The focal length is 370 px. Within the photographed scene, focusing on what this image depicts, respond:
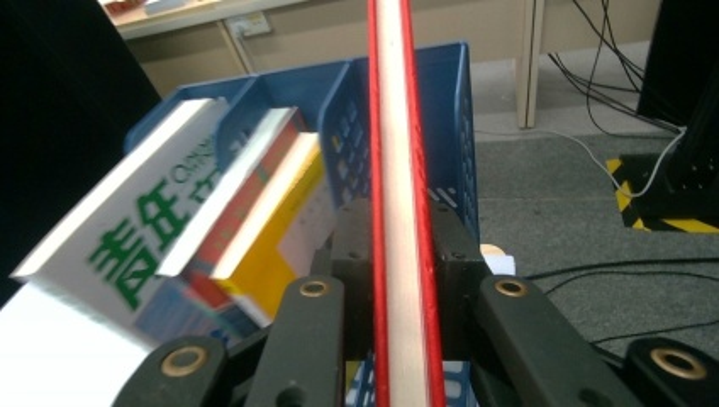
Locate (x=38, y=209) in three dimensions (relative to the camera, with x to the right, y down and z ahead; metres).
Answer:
(-0.998, 0.018, 1.138)

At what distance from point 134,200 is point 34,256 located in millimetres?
65

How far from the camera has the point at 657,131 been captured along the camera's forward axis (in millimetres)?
1354

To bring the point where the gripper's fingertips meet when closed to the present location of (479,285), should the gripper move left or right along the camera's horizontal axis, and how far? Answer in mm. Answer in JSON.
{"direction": "right", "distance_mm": 17}

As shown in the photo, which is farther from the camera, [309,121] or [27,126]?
[27,126]

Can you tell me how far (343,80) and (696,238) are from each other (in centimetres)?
127.5

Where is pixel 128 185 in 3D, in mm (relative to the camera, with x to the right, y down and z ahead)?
(-164, -13, 261)

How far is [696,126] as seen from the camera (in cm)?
104.9

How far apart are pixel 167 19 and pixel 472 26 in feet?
3.822

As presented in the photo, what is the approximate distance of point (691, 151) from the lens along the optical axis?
3.561ft

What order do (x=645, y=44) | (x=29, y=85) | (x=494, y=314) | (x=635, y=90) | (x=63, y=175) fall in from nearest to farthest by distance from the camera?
(x=494, y=314) < (x=29, y=85) < (x=63, y=175) < (x=645, y=44) < (x=635, y=90)

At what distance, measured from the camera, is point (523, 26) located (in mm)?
1287

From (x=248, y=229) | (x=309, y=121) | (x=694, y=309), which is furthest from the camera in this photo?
(x=694, y=309)

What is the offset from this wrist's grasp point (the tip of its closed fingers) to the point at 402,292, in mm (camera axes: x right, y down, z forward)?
(1, 13, -29)

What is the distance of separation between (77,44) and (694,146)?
178.5cm

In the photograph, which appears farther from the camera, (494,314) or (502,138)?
(502,138)

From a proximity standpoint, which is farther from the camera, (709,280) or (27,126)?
(27,126)

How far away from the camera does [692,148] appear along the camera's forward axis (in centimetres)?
107.7

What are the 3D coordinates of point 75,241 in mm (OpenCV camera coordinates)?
(-179, 24, 231)

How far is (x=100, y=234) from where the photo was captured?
0.801 feet

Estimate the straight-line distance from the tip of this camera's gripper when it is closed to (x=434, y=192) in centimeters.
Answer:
25.1

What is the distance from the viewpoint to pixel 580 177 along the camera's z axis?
4.245ft

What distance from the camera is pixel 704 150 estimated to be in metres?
1.070

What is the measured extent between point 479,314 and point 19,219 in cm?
146.2

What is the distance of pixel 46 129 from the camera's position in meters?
1.099

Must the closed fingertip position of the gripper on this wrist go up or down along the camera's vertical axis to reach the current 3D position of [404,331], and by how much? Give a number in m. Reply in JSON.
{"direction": "down", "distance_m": 0.021}

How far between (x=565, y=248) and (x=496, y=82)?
3.197 feet
